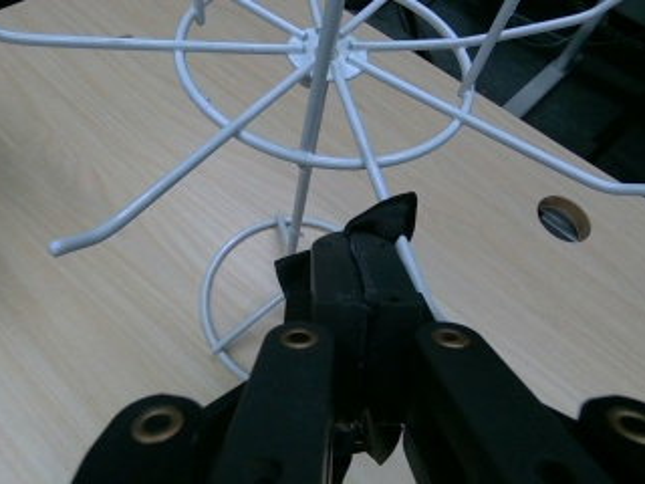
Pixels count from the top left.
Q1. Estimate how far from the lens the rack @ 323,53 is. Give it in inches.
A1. 5.4 inches

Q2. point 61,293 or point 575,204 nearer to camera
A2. point 61,293

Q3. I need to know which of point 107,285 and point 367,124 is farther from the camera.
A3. point 367,124

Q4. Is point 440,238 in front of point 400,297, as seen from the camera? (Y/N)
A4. N

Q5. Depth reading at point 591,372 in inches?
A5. 12.8 inches

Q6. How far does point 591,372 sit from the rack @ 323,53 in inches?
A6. 12.3 inches

